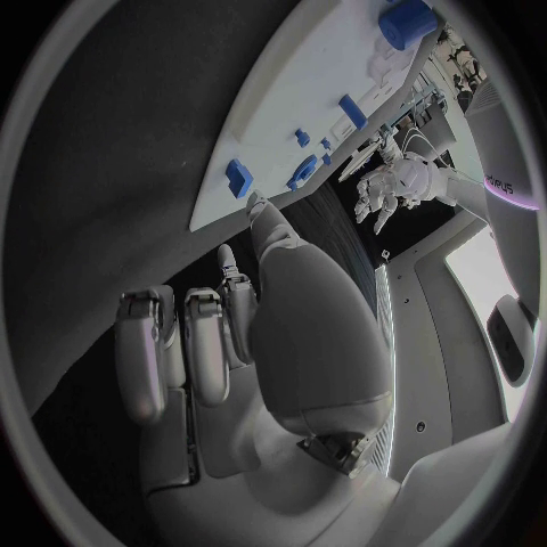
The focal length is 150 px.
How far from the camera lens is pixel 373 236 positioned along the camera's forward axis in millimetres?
2548

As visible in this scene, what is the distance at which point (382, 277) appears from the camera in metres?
2.41

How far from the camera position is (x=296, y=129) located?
0.14 metres

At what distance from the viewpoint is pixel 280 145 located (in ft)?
0.50

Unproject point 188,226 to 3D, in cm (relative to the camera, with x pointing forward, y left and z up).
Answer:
(18.4, 10.6, 5.0)

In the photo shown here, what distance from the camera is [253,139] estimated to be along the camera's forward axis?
0.11m

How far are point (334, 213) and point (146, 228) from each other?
6.669ft

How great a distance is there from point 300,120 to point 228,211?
146 mm

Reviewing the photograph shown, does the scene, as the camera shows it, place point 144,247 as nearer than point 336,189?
Yes

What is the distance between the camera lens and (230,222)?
0.29 meters

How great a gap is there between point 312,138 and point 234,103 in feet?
0.49

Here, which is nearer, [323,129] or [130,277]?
[130,277]

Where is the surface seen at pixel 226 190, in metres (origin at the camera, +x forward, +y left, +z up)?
(0.175, 0.052, 0.081)

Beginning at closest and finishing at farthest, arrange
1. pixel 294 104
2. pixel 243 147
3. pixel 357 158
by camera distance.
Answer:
1. pixel 294 104
2. pixel 243 147
3. pixel 357 158

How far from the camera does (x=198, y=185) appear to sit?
0.14 metres

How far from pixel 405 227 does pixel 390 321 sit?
177.4cm

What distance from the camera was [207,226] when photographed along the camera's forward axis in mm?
226

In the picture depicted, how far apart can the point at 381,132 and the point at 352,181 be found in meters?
1.38

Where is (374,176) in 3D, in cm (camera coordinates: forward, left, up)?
(33.5, -29.2, 21.6)

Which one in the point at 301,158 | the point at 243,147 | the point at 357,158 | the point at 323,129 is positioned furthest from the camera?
the point at 357,158

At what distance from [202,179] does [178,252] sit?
0.385ft

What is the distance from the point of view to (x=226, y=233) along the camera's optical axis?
1.042ft

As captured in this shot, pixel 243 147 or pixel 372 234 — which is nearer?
pixel 243 147
